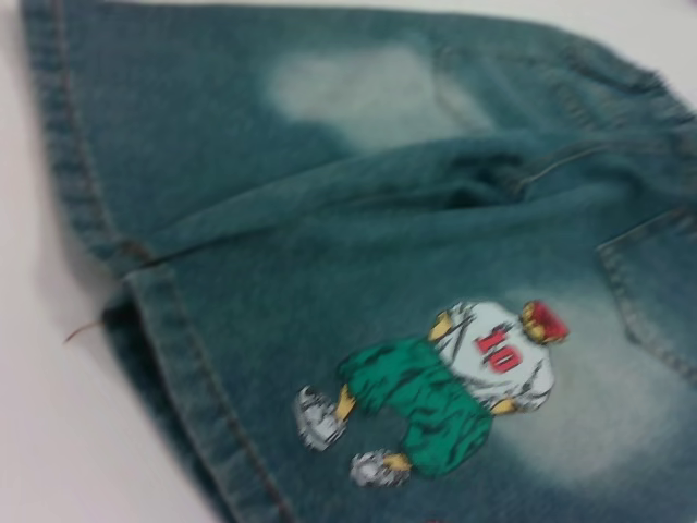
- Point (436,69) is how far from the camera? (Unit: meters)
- ~0.464 m
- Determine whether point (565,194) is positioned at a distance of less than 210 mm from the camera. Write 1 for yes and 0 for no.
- 0
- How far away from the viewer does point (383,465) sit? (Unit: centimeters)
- ~25.8 cm
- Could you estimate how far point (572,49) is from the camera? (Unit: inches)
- ~22.4 in
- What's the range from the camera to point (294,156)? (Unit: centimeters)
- ~34.9 cm
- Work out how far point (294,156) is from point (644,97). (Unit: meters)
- ~0.373 m
